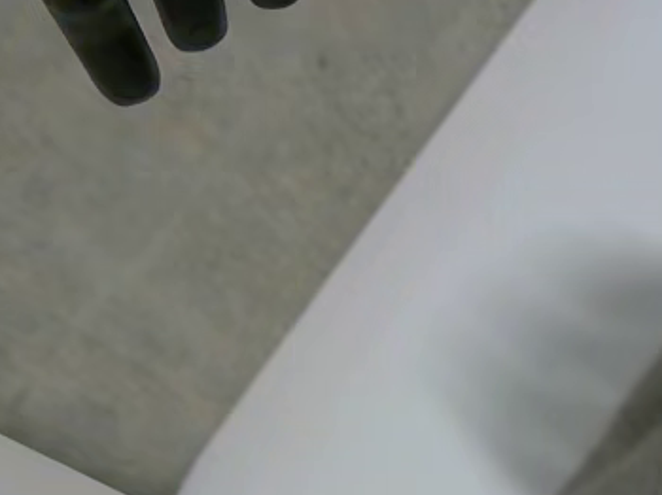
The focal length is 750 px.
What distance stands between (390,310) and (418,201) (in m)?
0.100

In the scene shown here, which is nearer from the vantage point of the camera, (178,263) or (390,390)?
(390,390)

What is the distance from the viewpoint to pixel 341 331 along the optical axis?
0.490 meters

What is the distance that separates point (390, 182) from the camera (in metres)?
0.579

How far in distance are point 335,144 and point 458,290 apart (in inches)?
8.37

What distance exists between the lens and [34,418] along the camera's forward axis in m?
0.575

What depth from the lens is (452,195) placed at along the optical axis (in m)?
0.472

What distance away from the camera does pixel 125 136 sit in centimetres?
54.2

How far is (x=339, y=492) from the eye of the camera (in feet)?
1.204

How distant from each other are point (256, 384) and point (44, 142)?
228 mm

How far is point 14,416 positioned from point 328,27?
36.8cm

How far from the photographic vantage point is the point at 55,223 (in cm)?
54.8

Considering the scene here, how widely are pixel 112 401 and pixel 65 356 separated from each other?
0.049 m

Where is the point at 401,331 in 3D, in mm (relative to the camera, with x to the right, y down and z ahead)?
(40, 48, 417)

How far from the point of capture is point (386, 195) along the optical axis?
0.582 m

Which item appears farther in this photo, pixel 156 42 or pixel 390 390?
pixel 156 42

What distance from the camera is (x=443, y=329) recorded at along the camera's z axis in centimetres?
38.0

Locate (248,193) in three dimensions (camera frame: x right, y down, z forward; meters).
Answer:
(-0.060, -0.040, 0.565)

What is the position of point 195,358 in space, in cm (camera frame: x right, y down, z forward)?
(-10.3, 8.6, 58.6)

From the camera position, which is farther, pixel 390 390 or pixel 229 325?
pixel 229 325

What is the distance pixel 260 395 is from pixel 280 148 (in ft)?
0.603
